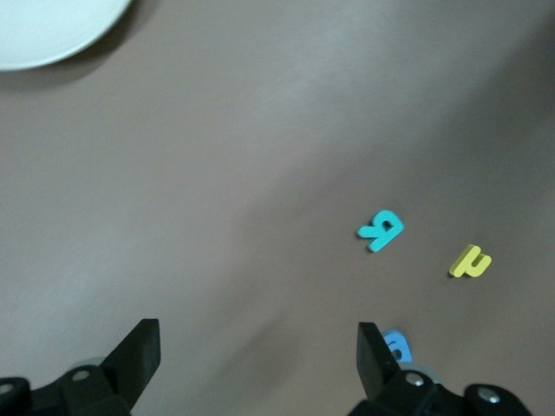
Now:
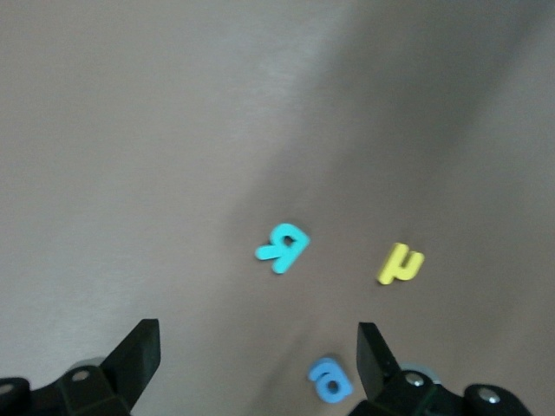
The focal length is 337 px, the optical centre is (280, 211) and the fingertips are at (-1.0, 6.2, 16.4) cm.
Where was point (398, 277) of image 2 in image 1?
[467, 273]
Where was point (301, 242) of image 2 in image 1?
[397, 227]
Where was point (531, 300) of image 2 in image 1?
out of view
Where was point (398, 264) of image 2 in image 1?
[469, 262]
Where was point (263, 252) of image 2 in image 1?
[364, 231]
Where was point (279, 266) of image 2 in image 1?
[375, 245]
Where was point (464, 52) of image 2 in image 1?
out of view
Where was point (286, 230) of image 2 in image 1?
[387, 215]
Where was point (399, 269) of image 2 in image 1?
[469, 266]
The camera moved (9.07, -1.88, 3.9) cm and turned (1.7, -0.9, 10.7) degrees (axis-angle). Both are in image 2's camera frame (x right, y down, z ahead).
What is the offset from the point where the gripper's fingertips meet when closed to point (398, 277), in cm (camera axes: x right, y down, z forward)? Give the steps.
Same point in image 1: (467, 273)
Lens distortion: small
Corrected for the turn = (467, 273) rotated by (-1.7, 0.9, -10.7) degrees = (484, 247)
Disparity in x = 484 − 398 = 86 px
Pixels from centre = 484 − 280 = 204 px
Depth = (focal length × move right − pixels from centre × move ahead) / disparity = (337 × 9.07 − 204 × 3.9) / 86 = (3056.59 − 795.6) / 86 = 2260.99 / 86 = 26.3 cm
Right of the camera = (x − centre x) × depth / focal length = (398 − 280) × 26.3 / 337 = 9.2 cm
Down from the camera = (y − centre y) × depth / focal length = (277 − 211) × 26.3 / 337 = 5.2 cm
From the fingertips = (right, down, depth) − fingertips = (9.2, 5.2, 26.3) − (-1.0, 6.2, 16.4) = (10.2, -1.0, 9.9) cm
Would the fingertips close on that exact spot? no
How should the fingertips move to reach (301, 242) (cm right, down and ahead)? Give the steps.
Same point in image 1: (397, 227)
Lens distortion: small
Corrected for the turn = (397, 227) rotated by (-1.7, 0.9, -10.7) degrees = (405, 214)
Disparity in x = 405 − 301 = 104 px
Pixels from centre = 405 − 280 = 125 px
Depth = (focal length × move right − pixels from centre × move ahead) / disparity = (337 × 9.07 − 125 × 3.9) / 104 = (3056.59 − 487.5) / 104 = 2569.09 / 104 = 24.7 cm
Right of the camera = (x − centre x) × depth / focal length = (301 − 280) × 24.7 / 337 = 1.5 cm
Down from the camera = (y − centre y) × depth / focal length = (242 − 211) × 24.7 / 337 = 2.3 cm
From the fingertips = (right, down, depth) − fingertips = (1.5, 2.3, 24.7) − (-1.0, 6.2, 16.4) = (2.5, -3.9, 8.3) cm
Would the fingertips close on that exact spot? no
